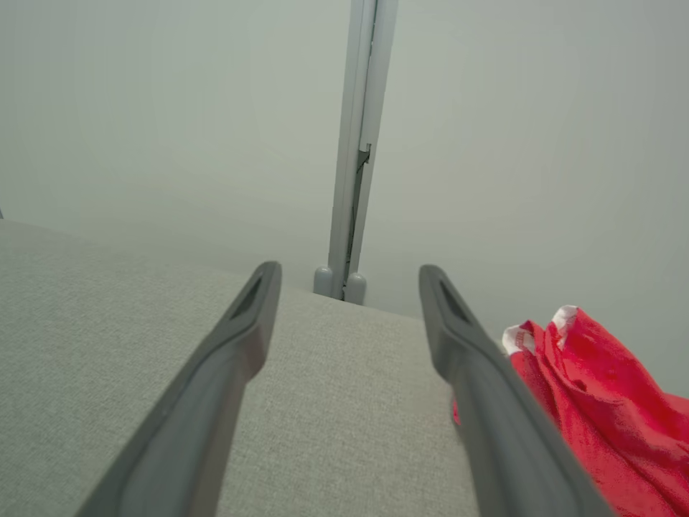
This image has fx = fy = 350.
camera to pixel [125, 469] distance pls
5.4 centimetres
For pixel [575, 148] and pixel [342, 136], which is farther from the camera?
Pixel [342, 136]
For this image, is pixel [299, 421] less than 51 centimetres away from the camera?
Yes
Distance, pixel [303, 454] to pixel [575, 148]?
55.5 centimetres
